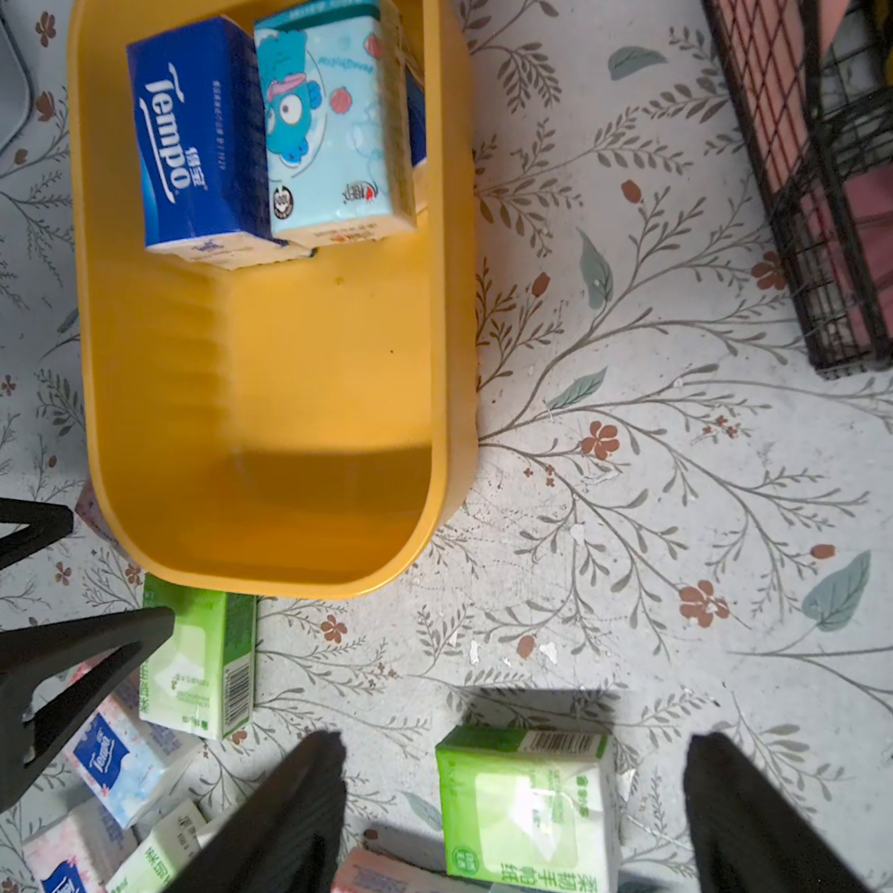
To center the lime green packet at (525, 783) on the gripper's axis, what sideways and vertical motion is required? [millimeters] 1 millimeter to the right, then 119 millimeters down
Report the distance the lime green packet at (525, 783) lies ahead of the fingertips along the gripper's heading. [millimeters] About 75 millimeters
